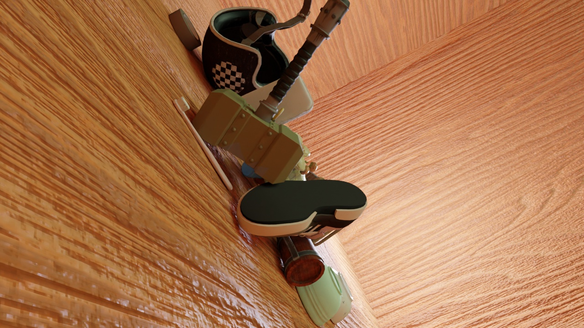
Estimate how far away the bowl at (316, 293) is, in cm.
92.9
